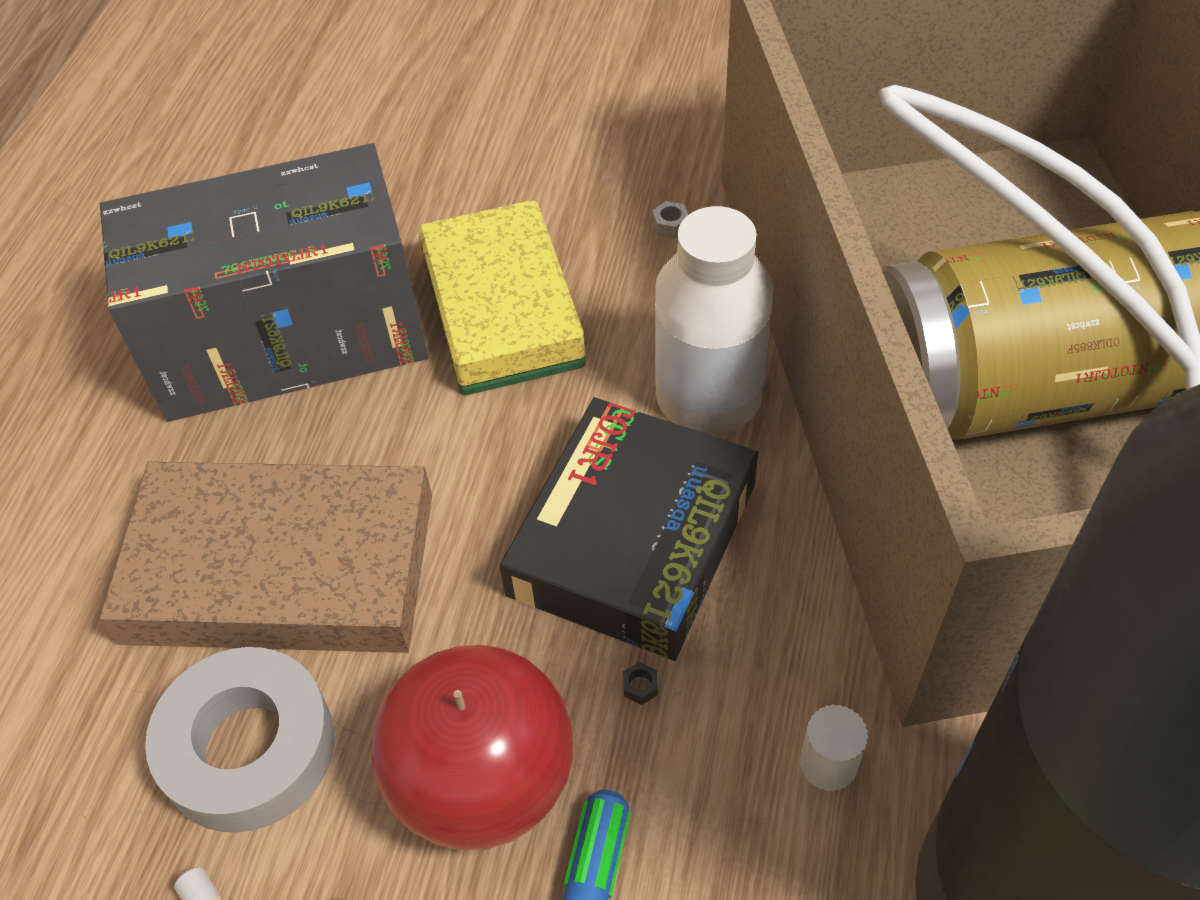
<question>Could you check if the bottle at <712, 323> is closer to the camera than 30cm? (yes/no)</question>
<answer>no</answer>
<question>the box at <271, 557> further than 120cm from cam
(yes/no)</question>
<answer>no</answer>
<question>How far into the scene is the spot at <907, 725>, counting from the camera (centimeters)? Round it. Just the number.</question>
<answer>47</answer>
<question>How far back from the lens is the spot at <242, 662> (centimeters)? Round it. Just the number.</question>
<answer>48</answer>
